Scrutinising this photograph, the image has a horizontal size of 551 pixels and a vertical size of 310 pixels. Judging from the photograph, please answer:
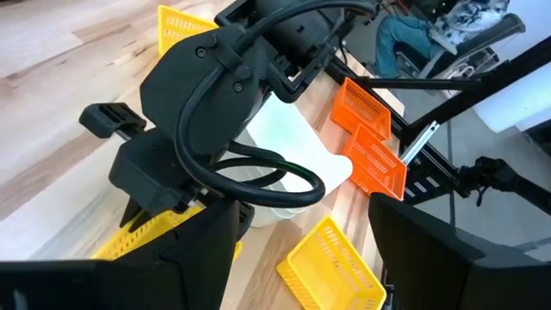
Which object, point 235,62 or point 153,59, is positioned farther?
point 153,59

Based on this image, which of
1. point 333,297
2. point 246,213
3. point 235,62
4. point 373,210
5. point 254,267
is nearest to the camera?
point 373,210

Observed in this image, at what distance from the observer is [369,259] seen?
0.53 meters

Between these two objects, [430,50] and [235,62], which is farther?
[430,50]

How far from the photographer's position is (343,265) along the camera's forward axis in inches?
17.85

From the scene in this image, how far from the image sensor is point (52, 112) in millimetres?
344

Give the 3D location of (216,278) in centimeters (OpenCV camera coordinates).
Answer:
(-1.8, 3.5, 8.1)

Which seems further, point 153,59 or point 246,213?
point 153,59

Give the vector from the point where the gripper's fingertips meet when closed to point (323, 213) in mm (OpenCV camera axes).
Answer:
(74, 84, 413)

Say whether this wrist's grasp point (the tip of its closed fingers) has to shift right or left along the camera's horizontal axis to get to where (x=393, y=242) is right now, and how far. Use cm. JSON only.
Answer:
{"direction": "right", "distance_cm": 2.6}

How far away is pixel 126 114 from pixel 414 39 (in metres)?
2.62

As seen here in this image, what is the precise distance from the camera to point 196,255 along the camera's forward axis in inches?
2.60

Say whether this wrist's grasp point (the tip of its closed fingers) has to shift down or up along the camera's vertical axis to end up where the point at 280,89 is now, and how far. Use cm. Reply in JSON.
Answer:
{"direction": "up", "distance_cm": 7.2}

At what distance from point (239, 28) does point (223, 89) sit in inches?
1.49

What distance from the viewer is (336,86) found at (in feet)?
2.52

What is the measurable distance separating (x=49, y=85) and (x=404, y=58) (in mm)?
2669

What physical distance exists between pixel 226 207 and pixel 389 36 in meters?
2.78

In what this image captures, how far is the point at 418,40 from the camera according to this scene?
7.593ft

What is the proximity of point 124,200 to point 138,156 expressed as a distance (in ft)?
0.55

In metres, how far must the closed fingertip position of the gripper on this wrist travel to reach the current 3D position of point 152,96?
0.12

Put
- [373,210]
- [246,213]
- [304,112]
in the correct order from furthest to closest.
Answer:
[304,112] > [246,213] > [373,210]

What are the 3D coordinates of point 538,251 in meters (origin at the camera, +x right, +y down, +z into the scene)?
(1.789, 0.646, 1.900)

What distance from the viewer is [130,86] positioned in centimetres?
41.9

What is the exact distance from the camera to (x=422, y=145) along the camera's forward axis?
0.78 metres

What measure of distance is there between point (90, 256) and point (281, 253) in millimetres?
252

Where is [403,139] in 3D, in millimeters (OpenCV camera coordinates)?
(378, -54, 839)

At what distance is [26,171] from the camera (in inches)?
11.88
